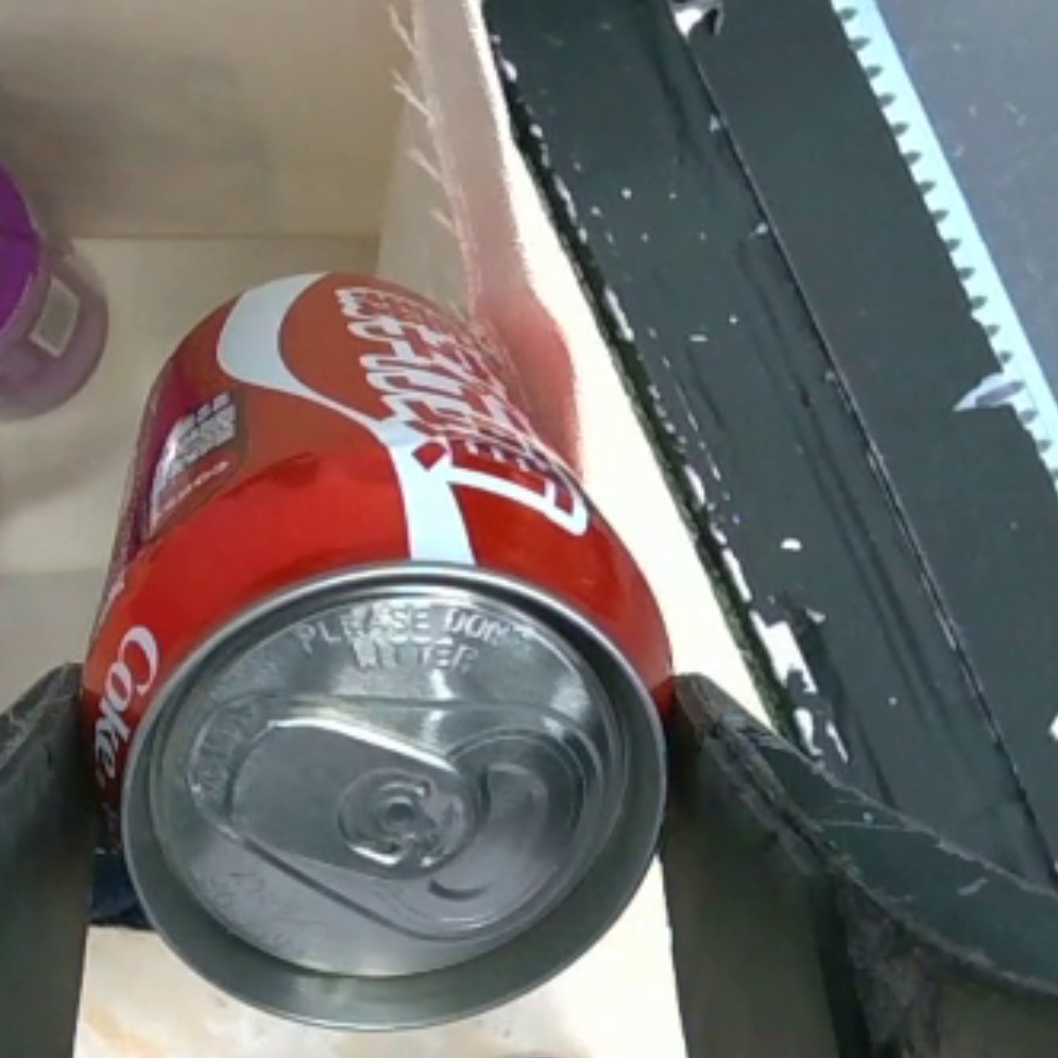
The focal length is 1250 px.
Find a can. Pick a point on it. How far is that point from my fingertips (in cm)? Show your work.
Where the fingertips would meet: pixel (390, 710), depth ~ 14.9 cm
Can: pixel (368, 581), depth ~ 11.1 cm
Ahead = object depth - fingertip depth = 11.1 - 14.9 = -3.8 cm
Right of the fingertips ~ -0.2 cm
Down from the fingertips ~ -1.6 cm
Distance = sqrt(ahead**2 + right**2 + down**2) = sqrt((-3.8)**2 + (-0.2)**2 + (-1.6)**2) = 4.1 cm
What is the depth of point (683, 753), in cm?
12.8
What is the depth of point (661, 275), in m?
0.429
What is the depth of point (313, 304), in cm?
17.0
